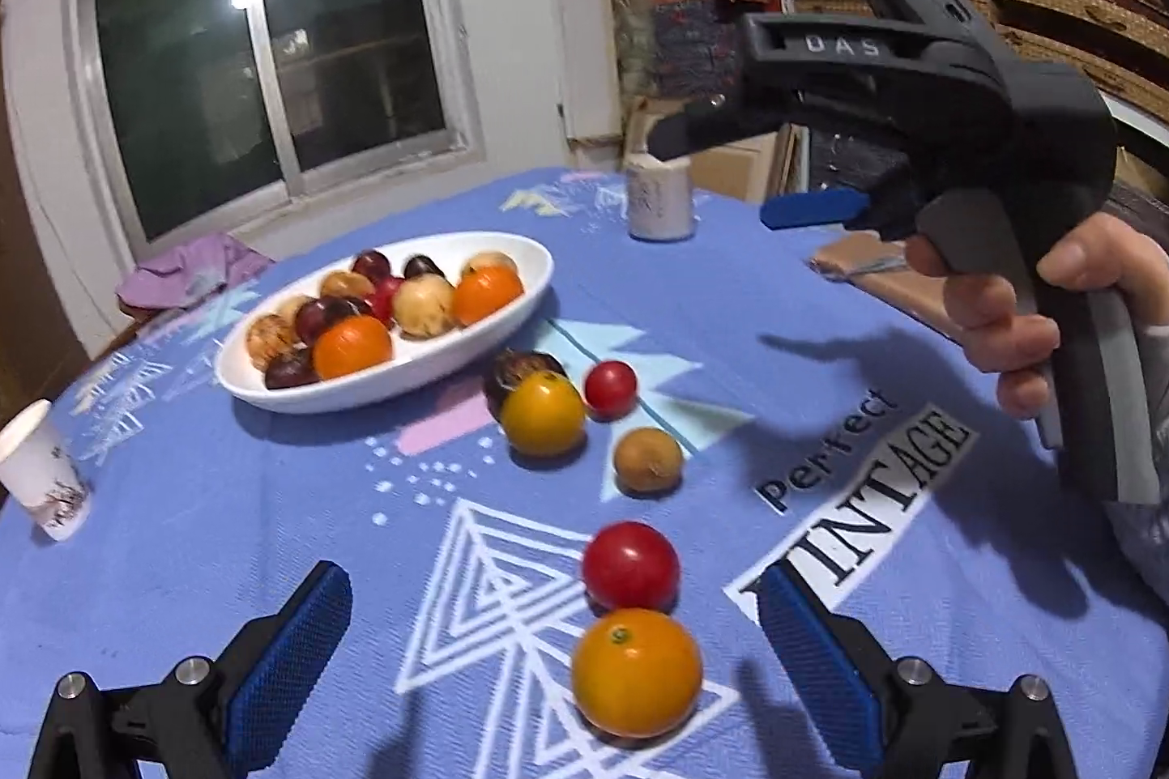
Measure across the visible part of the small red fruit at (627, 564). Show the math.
True size ≈ 3.2 cm
Opposite edges: (582, 564), (679, 566)
Apparent size = √((679 - 582)² + (566 - 564)²) = 97 px
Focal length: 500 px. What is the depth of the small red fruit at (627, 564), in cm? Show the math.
Depth = focal length × true size / apparent size = 500 × 3.2 / 97 = 16.5 cm
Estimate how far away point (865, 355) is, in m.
0.259
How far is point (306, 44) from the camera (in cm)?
101.3
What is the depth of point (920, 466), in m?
0.186
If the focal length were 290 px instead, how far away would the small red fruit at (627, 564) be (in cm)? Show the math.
Depth = focal length × true size / apparent size = 290 × 3.2 / 97 = 9.6 cm
